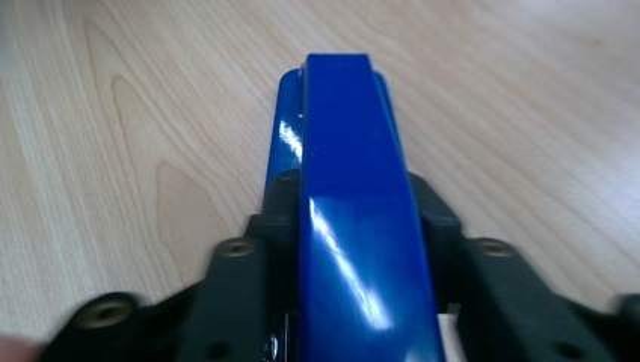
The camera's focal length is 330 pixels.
Question: 7.6cm — is the spot at pixel (97, 21) closer than that to the camera?
1. No
2. Yes
Answer: 1

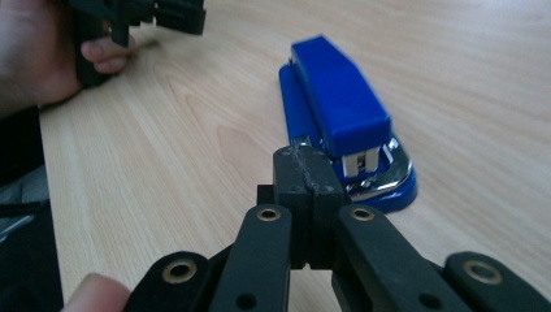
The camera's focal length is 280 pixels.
Question: 20cm — is the spot at pixel (330, 250) closer than that to the camera?
1. Yes
2. No
Answer: 1

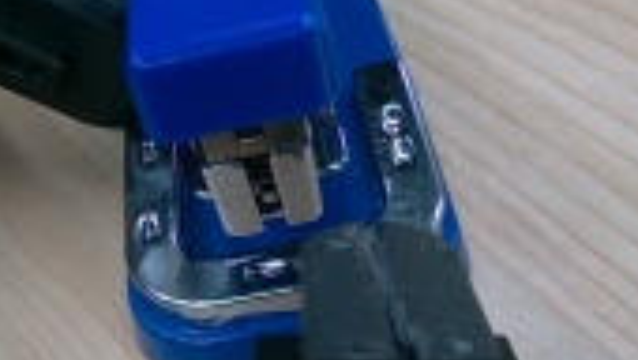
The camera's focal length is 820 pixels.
Question: 30cm — is the spot at pixel (99, 28) closer than that to the camera?
1. No
2. Yes
Answer: 2

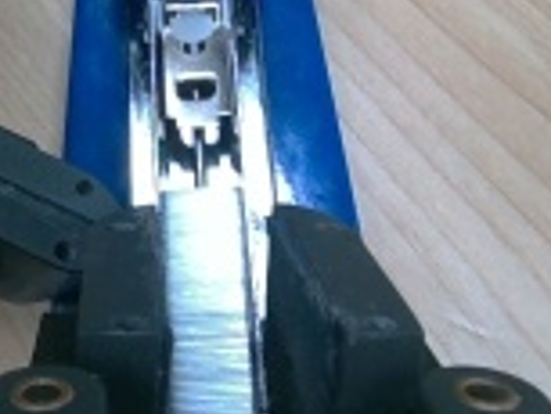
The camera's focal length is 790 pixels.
Question: 20cm — is the spot at pixel (268, 329) closer than that to the camera?
1. Yes
2. No
Answer: 1

